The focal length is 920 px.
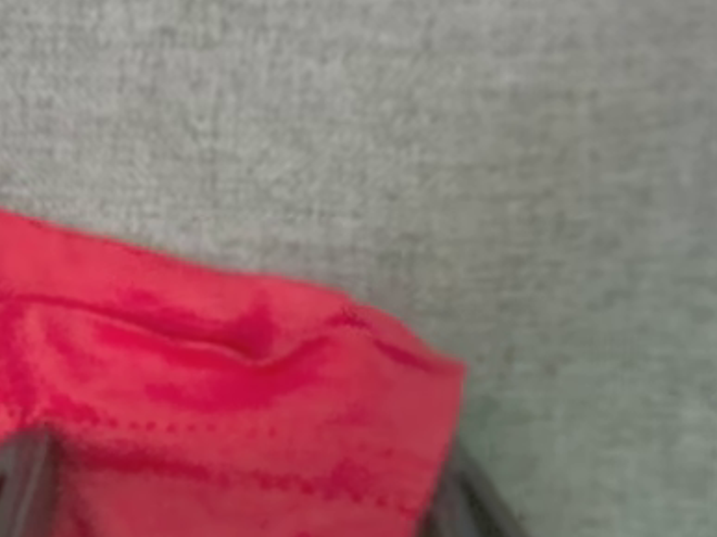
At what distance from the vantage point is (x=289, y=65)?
4.98 inches

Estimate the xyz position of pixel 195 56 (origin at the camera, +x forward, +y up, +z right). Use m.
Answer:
(0.127, 0.029, -0.023)

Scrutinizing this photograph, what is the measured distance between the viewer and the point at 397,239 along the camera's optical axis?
0.395 ft

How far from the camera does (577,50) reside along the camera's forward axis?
12.5 centimetres

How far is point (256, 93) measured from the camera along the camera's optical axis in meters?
0.126

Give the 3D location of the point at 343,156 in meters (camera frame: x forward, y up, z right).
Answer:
(0.123, 0.014, -0.002)

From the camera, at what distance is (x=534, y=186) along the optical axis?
0.121 metres

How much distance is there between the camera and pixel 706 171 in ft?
0.394

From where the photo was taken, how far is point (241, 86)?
12.6 cm

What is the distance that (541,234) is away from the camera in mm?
119

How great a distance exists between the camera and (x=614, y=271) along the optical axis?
0.117m

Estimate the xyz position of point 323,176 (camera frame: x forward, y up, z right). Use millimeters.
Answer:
(123, 12, -5)
